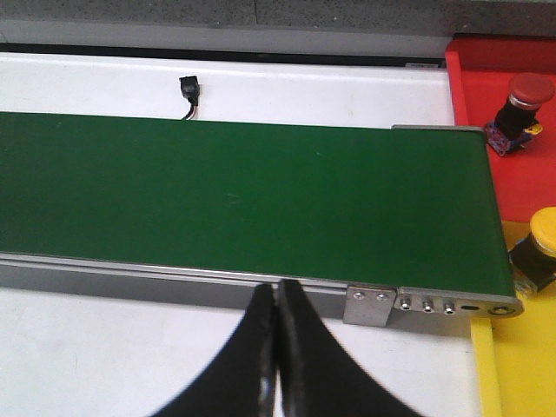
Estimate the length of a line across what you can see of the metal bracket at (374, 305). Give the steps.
Real size ≈ 3.2 cm
Opposite edges: (345, 303), (391, 307)
Size in pixels = sqrt((391 - 345)^2 + (307 - 303)^2) = 46 px
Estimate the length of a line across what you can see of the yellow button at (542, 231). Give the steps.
Real size ≈ 3.0 cm
Opposite edges: (542, 208), (542, 248)
Size in pixels = 248 - 208 = 40 px
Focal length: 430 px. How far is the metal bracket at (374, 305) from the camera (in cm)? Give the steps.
Distance = focal length * real size / size in pixels = 430 * 3.2 / 46 = 29.9 cm
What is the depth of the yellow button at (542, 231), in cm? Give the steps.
Distance = focal length * real size / size in pixels = 430 * 3.0 / 40 = 32.2 cm
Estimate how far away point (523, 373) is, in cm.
31.5
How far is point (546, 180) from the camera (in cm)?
41.2
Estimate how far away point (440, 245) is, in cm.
30.6
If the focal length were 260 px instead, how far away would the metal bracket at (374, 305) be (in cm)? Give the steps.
Distance = focal length * real size / size in pixels = 260 * 3.2 / 46 = 18.1 cm
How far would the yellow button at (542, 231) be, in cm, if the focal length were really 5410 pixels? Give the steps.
Distance = focal length * real size / size in pixels = 5410 * 3.0 / 40 = 405.8 cm
